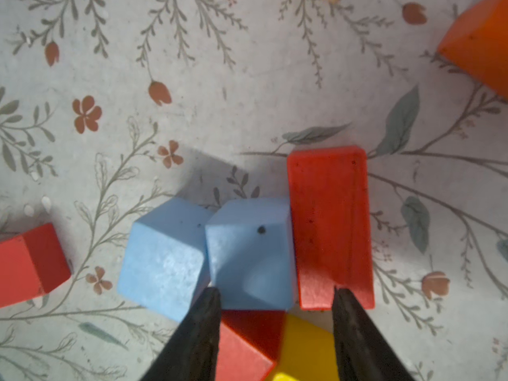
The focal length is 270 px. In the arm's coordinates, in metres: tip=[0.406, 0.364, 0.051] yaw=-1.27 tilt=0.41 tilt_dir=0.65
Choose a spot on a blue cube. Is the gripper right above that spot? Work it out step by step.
Blue cube: pixel (251, 249)
Going straight down, the gripper lands at: (278, 305)
Offset right in the picture ~ -0.009 m
Offset up in the picture ~ 0.018 m
Picture right, in the arm's axes = (cos(yaw), sin(yaw)) = (cos(-1.27), sin(-1.27)) = (0.296, -0.955)
Picture up, in the arm's axes = (-sin(yaw), cos(yaw)) = (0.955, 0.296)
Move = offset right * picture right + offset up * picture up = -0.009 * (0.296, -0.955) + 0.018 * (0.955, 0.296) = (0.015, 0.014) m
Target = tip + move = (0.406, 0.364) + (0.015, 0.014) = (0.421, 0.378) m
Length of the move = sqrt(0.015**2 + 0.014**2) = 0.021 m
Lined up (within 0.02 m)? 0.021 >= 0.02, so no
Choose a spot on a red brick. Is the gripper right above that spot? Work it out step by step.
Red brick: pixel (330, 228)
Going straight down, the gripper lands at: (278, 305)
Offset right in the picture ~ 0.018 m
Offset up in the picture ~ 0.022 m
Picture right, in the arm's axes = (cos(yaw), sin(yaw)) = (cos(-1.27), sin(-1.27)) = (0.296, -0.955)
Picture up, in the arm's axes = (-sin(yaw), cos(yaw)) = (0.955, 0.296)
Move = offset right * picture right + offset up * picture up = 0.018 * (0.296, -0.955) + 0.022 * (0.955, 0.296) = (0.026, -0.011) m
Target = tip + move = (0.406, 0.364) + (0.026, -0.011) = (0.432, 0.353) m
Length of the move = sqrt(0.026**2 + (-0.011)**2) = 0.028 m
Lined up (within 0.02 m)? 0.028 >= 0.02, so no
